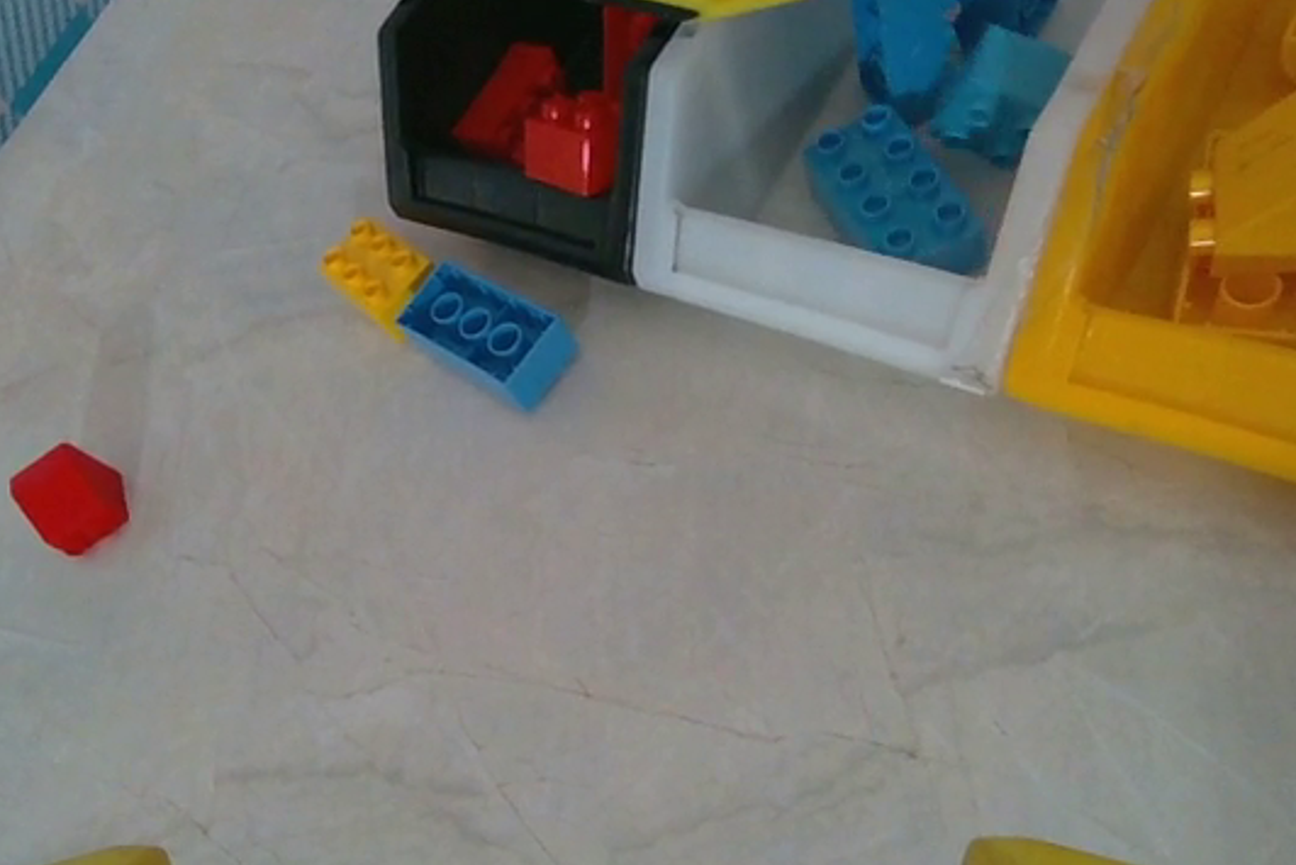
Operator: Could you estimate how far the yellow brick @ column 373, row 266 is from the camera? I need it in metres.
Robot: 0.386m.
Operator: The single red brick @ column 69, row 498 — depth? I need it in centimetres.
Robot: Maybe 40.4cm.
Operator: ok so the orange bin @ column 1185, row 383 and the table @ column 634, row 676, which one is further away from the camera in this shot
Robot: The table is deeper.
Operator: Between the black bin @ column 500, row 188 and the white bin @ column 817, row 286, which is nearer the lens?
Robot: The nearer one is the white bin.
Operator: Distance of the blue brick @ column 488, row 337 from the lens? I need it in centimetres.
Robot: That's 34.6cm.
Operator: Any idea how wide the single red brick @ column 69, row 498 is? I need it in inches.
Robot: Looks like 1.6in.
